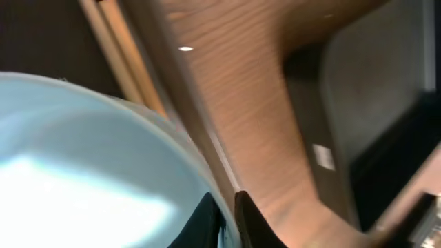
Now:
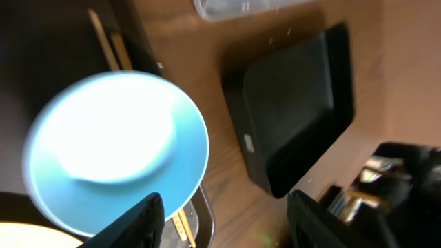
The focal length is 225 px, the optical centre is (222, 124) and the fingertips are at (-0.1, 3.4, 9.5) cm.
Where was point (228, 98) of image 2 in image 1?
[291, 90]
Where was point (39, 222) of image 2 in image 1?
out of view
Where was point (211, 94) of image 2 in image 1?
[266, 86]
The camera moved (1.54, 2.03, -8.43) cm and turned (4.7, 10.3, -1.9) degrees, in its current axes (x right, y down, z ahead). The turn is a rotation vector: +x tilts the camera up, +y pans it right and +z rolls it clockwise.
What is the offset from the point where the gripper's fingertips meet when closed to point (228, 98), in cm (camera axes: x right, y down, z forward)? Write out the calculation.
Same point in image 1: (291, 90)
Lens distortion: small
Corrected for the turn = (291, 90) rotated by (-4.7, -10.3, 1.9) degrees = (249, 111)
Parallax in x = 249 - 228 = 21 px
Pixels from centre = 249 - 222 = 27 px
Depth = (focal length * move right - pixels from centre * move ahead) / parallax = (225 * 1.54 - 27 * (-8.43)) / 21 = (346.5 - (-227.61)) / 21 = 574.11 / 21 = 27.3 cm
Right of the camera = (x - centre x) * depth / focal length = (228 - 222) * 27.3 / 225 = 0.7 cm
Down from the camera = (y - centre y) * depth / focal length = (98 - 124) * 27.3 / 225 = -3.2 cm
From the fingertips = (right, down, depth) - fingertips = (0.7, -3.2, 27.3) - (-0.1, 3.4, 9.5) = (0.8, -6.6, 17.8) cm
Between the fingers? no
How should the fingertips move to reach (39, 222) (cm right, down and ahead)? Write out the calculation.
Same point in image 1: out of view, so can't triangulate
Estimated depth ~ 16.8 cm
Right of the camera ~ -13.8 cm
Down from the camera ~ 7.5 cm
From the fingertips = (right, down, depth) - fingertips = (-13.8, 7.5, 16.8) - (-0.1, 3.4, 9.5) = (-13.7, 4.1, 7.3) cm
Between the fingers? no
